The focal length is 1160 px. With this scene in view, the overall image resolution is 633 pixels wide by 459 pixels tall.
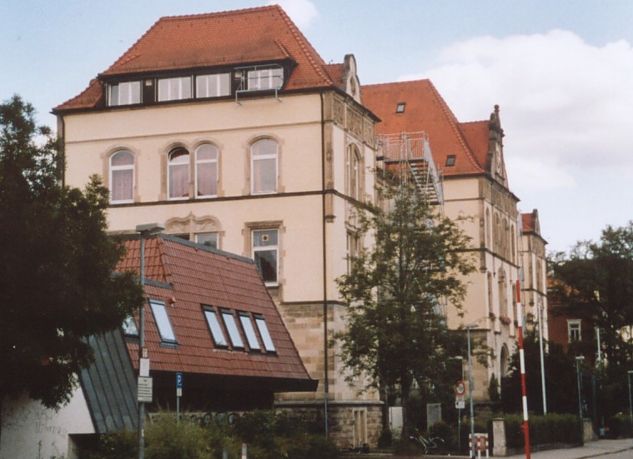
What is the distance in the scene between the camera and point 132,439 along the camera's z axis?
25729mm

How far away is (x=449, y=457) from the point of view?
4100 centimetres

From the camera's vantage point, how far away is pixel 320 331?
151ft

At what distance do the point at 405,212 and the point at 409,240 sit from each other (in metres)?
1.15

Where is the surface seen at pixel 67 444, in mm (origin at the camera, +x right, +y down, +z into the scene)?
(-5638, 4865, 26258)

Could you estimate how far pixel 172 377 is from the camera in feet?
97.5

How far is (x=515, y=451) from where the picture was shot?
156 ft

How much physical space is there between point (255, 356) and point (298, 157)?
13.8 m

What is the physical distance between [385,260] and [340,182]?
254 inches

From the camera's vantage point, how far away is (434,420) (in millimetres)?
50841

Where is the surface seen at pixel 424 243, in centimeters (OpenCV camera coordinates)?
(399, 52, 4262)

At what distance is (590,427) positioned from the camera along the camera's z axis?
66192 millimetres

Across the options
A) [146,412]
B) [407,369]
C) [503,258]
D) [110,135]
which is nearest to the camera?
[146,412]

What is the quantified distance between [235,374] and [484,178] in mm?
40610

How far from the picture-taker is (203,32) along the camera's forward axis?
51974 mm

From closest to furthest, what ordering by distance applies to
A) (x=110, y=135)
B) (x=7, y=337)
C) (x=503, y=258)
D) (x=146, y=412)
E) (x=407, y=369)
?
(x=7, y=337), (x=146, y=412), (x=407, y=369), (x=110, y=135), (x=503, y=258)

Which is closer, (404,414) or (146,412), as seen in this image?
(146,412)

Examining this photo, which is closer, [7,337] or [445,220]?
[7,337]

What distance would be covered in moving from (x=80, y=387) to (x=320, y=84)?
23832 mm

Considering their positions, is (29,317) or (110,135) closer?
(29,317)

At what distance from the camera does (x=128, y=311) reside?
2070 cm

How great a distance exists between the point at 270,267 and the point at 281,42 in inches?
393

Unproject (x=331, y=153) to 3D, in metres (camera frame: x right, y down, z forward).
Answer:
(0.61, -3.09, 47.15)
